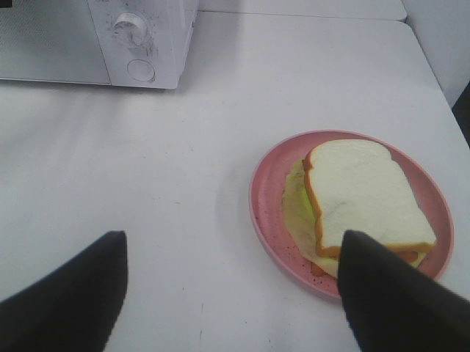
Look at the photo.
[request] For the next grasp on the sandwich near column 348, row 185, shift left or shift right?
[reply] Right
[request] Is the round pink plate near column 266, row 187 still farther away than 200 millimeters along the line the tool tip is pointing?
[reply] Yes
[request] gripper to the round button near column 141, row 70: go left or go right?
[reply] Left
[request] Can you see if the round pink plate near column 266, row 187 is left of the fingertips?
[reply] No
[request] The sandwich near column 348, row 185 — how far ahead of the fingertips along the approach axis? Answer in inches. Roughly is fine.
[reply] 9 inches
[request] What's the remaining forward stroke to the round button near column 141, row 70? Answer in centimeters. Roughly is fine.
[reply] 41 centimeters
